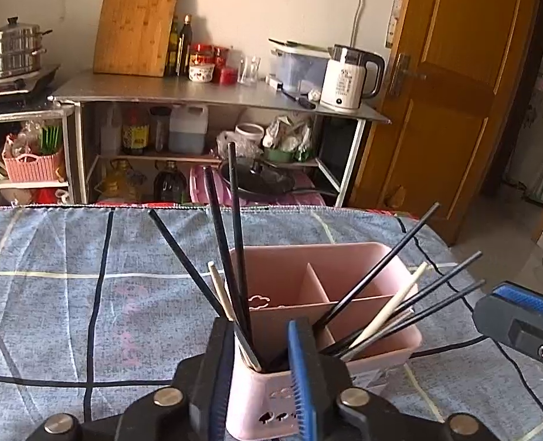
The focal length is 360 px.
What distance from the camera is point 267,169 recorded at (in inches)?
55.52

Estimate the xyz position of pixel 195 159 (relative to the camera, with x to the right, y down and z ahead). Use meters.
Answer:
(-0.325, -0.263, 1.515)

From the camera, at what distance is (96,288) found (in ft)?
1.261

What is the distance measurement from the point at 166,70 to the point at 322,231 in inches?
45.78

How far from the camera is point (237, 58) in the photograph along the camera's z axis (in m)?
1.483

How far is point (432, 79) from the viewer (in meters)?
1.365

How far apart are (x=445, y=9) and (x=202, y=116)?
3.742 ft

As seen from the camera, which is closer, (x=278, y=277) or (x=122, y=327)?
(x=278, y=277)

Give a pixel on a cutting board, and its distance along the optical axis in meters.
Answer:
[135,23], 1.240 meters

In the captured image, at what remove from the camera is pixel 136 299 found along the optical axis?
0.383 meters

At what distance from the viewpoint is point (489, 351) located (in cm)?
39.7

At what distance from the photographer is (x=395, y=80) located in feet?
4.370

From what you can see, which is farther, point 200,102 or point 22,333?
point 200,102

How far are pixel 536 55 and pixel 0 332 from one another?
368.8cm

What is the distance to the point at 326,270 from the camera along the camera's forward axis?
309mm

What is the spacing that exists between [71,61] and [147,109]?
432mm

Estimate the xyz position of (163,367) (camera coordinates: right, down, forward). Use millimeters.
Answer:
(-105, 142, 319)

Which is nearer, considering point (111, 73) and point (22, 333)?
point (22, 333)
